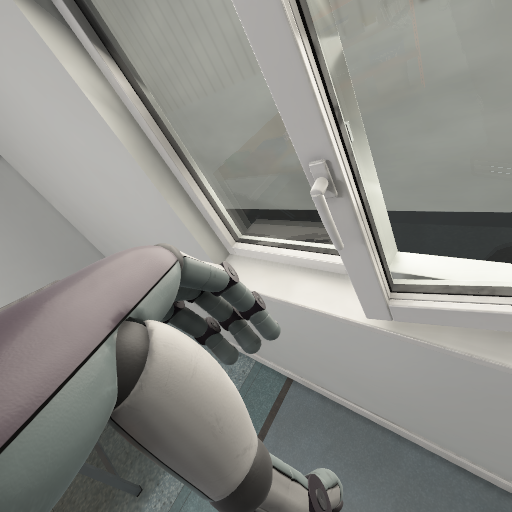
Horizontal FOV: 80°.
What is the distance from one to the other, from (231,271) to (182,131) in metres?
3.99

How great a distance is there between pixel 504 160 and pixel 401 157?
63.4 centimetres

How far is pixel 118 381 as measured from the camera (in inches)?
2.87

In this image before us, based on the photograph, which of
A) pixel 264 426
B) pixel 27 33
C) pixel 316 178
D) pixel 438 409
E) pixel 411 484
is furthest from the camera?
pixel 264 426

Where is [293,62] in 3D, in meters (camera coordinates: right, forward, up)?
(0.048, 0.395, 0.250)

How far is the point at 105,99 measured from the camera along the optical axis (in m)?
0.92

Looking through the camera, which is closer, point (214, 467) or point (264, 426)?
point (214, 467)

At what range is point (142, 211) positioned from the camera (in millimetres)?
1320

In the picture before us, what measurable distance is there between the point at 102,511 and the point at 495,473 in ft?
6.91

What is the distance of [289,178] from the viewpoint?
325.6 centimetres

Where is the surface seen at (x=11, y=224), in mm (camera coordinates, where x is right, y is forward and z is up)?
(-1847, 2311, 238)

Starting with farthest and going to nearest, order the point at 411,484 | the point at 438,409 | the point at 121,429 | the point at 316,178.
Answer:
the point at 411,484
the point at 438,409
the point at 316,178
the point at 121,429

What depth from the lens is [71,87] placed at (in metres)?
0.90

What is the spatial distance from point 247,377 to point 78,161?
161.5 cm

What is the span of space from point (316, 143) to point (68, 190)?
1.82 m

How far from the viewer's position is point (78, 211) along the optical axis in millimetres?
2071

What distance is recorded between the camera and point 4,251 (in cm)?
230.2

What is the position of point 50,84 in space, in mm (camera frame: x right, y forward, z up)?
(-644, 960, 538)

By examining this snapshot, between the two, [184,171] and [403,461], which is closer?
[184,171]

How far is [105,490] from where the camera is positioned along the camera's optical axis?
196.2cm

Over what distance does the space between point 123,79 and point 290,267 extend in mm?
777

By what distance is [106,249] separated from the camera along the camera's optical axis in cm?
250.1
